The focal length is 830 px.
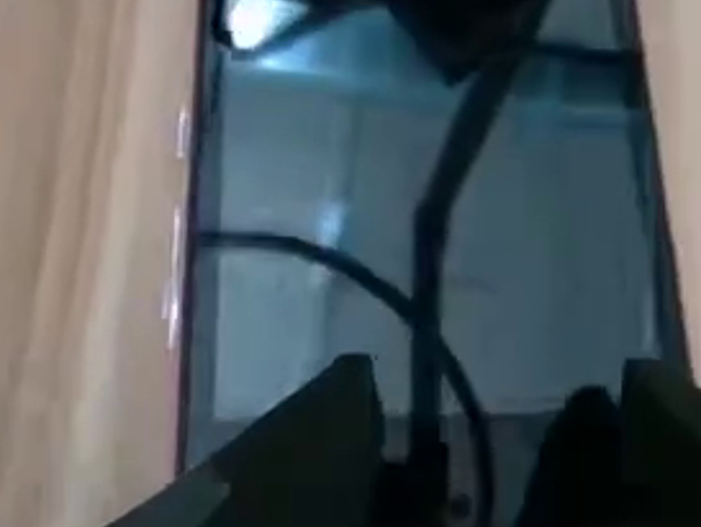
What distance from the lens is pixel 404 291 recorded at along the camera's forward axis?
0.120 metres

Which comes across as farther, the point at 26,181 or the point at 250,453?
the point at 26,181

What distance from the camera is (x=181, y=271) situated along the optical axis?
0.123m

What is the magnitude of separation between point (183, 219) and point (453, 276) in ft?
0.133

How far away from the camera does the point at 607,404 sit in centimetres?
11.8

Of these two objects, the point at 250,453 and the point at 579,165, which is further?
the point at 579,165

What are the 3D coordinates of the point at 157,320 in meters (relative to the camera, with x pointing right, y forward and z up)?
(-0.027, 0.122, -0.008)

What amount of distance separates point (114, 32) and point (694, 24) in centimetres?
10.0

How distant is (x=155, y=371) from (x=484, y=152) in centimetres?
5.9

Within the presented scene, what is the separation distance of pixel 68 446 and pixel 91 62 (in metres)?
0.059

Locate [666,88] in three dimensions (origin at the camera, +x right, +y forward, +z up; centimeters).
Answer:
(5.5, 13.9, 3.0)

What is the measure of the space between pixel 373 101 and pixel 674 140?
5.2 cm

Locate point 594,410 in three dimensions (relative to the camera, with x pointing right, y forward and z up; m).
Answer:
(0.035, 0.117, -0.021)

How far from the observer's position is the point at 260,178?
125mm

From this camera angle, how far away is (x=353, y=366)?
0.102 metres

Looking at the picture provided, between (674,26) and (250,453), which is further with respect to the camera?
(674,26)

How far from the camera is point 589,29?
0.138 m

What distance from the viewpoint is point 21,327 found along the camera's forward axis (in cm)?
12.2

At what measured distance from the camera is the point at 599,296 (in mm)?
123

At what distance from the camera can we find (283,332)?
0.118 m

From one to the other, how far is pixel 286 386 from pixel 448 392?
2.2cm
